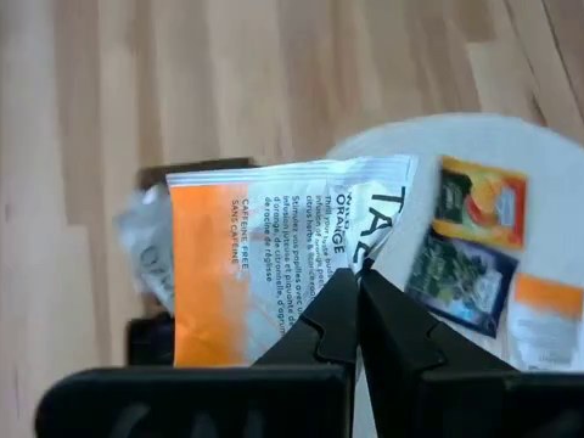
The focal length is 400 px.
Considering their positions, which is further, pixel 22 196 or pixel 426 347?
pixel 22 196

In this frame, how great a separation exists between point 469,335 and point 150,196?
0.241 m

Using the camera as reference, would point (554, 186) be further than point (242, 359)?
Yes

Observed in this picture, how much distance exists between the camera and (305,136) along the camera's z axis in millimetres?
320

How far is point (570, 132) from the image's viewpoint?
0.324 meters

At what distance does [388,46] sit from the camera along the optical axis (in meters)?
0.341

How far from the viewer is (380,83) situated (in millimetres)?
332

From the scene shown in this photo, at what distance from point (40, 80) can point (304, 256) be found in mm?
315

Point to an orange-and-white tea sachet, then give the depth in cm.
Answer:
(265, 263), 11.7 cm

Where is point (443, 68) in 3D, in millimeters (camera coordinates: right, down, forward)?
(134, -133, 337)

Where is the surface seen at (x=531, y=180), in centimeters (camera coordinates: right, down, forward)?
(20.1, -3.2, 31.2)

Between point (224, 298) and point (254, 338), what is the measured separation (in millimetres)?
15

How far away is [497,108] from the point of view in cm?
32.9

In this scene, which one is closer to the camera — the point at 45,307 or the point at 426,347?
the point at 426,347

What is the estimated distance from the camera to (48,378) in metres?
0.276

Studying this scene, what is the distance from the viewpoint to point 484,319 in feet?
0.928

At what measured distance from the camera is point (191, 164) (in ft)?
1.026

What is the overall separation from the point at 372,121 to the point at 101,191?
21.8 centimetres
